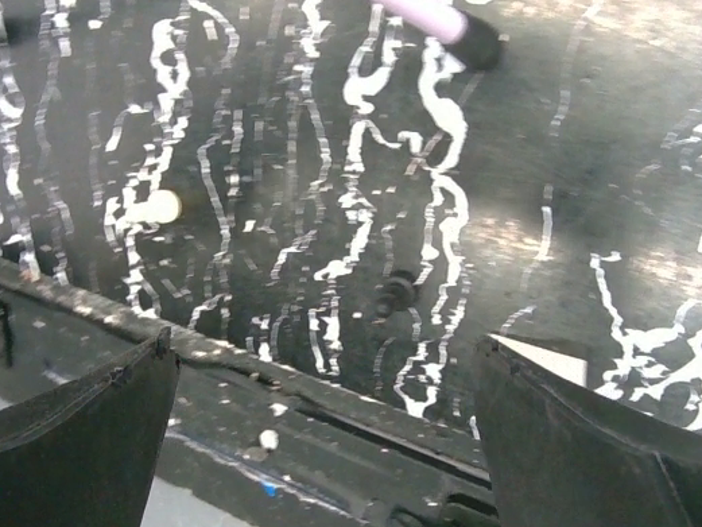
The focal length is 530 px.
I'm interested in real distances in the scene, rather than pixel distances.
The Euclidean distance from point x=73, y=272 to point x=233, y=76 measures twenty-two centimetres.
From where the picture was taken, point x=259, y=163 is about thirty-one centimetres away.
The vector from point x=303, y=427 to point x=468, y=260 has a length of seventeen centimetres.
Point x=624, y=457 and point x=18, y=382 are fifty-five centimetres apart.
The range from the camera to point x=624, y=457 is seven centimetres.
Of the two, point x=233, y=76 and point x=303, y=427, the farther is point x=303, y=427.
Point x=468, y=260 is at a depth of twenty-eight centimetres.
